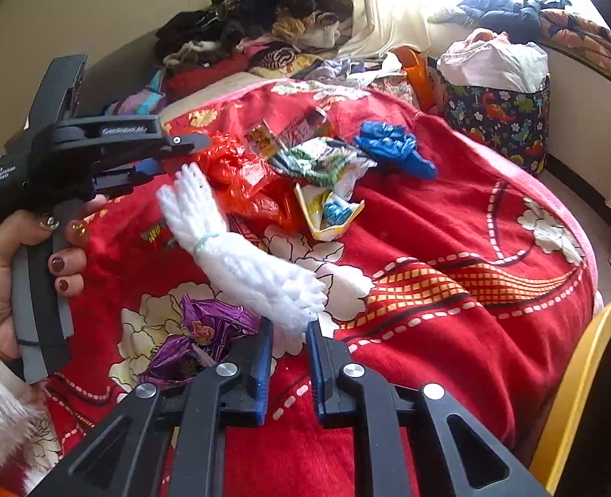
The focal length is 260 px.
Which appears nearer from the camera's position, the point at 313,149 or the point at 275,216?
the point at 275,216

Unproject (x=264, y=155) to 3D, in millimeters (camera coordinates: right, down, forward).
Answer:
(-30, -71, 190)

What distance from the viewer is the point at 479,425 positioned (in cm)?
4.8

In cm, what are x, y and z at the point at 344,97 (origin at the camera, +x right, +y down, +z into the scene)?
(6.5, -24.0, 36.6)

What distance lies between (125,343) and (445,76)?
121.2cm

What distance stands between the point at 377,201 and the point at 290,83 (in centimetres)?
51.1

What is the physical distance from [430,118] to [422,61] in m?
1.398

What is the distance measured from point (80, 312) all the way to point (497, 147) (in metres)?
1.256

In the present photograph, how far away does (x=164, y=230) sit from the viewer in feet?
0.620

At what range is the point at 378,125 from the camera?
9.26 inches

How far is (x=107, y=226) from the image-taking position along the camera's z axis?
267mm

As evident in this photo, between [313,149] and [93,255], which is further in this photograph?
[93,255]

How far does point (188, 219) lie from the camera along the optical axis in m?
0.134

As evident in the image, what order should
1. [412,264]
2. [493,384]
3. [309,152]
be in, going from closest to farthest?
[493,384] → [412,264] → [309,152]

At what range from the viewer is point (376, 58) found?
112.2 centimetres

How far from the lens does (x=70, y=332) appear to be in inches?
4.22

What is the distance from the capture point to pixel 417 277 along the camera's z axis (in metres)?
0.150

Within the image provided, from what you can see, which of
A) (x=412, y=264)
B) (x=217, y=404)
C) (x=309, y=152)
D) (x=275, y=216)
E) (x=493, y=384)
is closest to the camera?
(x=217, y=404)

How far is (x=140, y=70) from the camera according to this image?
130.1 cm

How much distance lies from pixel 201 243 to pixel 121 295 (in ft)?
0.449

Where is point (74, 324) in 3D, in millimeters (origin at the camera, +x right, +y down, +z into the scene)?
(-223, 73, 173)

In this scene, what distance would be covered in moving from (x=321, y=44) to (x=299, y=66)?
0.688 feet

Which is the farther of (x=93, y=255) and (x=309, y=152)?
(x=93, y=255)
